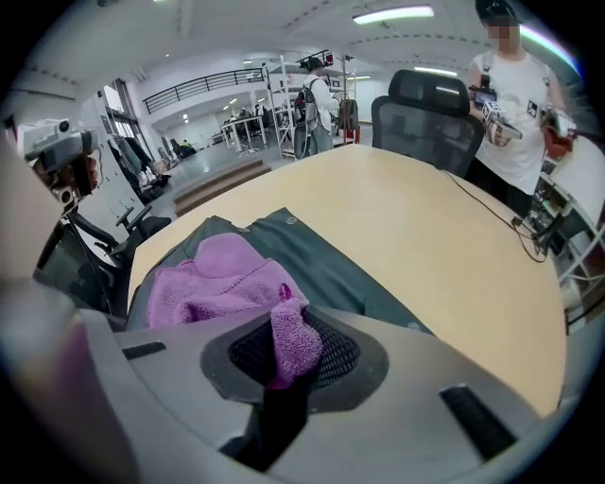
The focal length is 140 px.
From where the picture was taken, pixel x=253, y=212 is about thirty centimetres away.
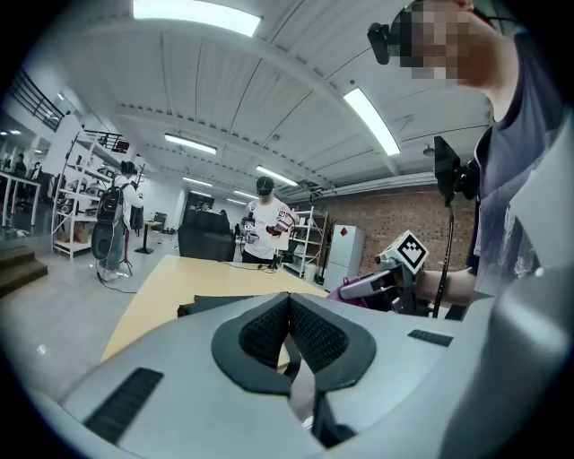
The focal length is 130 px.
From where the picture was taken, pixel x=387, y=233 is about two hundred fifty centimetres away.
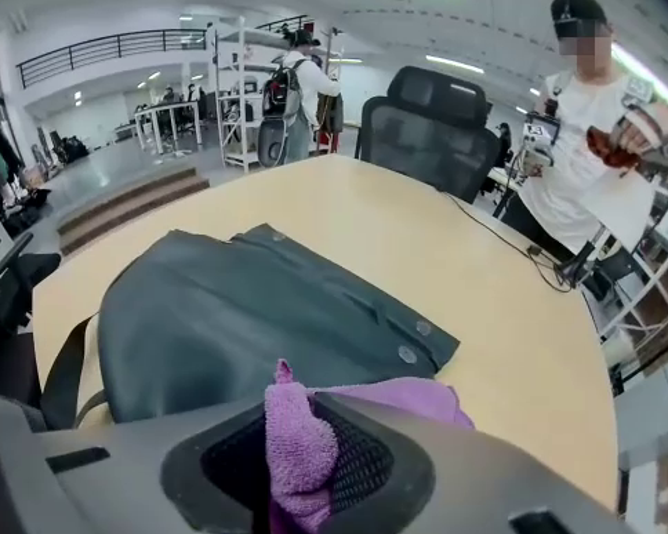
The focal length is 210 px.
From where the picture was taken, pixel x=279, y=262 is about twenty-five centimetres away.
